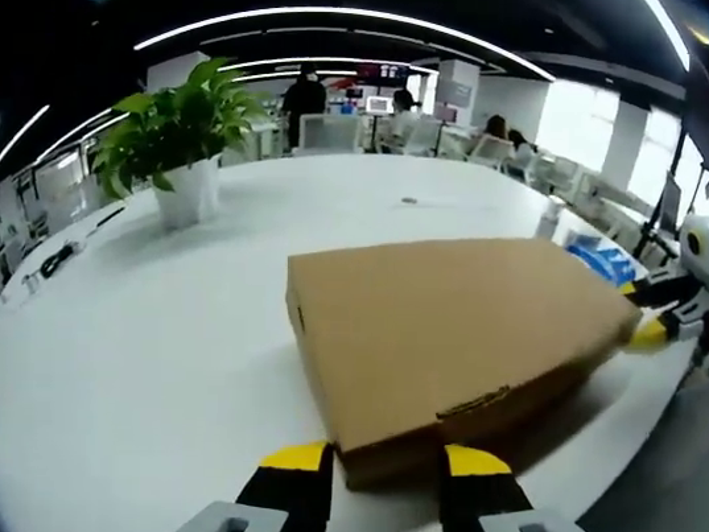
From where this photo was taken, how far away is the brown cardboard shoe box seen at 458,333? 12.8 centimetres.
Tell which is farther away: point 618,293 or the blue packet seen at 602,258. The blue packet seen at 602,258.
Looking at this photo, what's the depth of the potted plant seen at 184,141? 40.1 centimetres.
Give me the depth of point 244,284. 33.2 centimetres.
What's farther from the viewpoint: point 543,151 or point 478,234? Point 543,151.
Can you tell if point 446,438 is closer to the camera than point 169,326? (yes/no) Yes.
